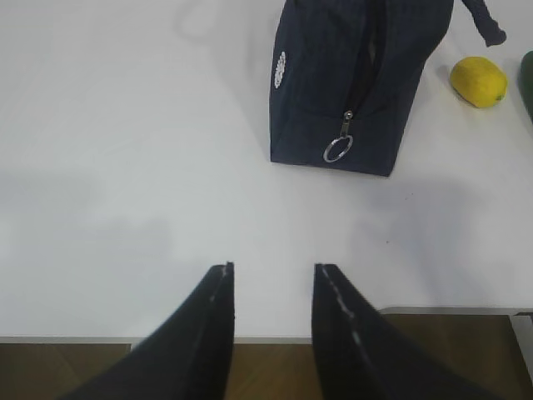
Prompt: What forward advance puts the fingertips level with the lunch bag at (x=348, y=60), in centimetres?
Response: 15 cm more.

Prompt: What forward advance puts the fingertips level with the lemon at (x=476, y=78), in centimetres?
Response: 30 cm more.

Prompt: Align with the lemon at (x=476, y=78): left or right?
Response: I'd say right.

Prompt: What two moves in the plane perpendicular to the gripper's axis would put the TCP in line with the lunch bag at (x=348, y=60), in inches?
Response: Shift 2 in to the right and 2 in up.

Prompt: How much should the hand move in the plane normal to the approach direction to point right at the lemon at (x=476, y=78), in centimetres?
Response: To center the lemon at (x=476, y=78) on the tool axis, the gripper moves 19 cm to the right and 3 cm up.

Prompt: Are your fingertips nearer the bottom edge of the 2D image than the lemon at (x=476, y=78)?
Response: Yes.

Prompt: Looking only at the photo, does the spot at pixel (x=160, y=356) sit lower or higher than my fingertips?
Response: In the photo, the spot at pixel (x=160, y=356) appears lower than the fingertips.

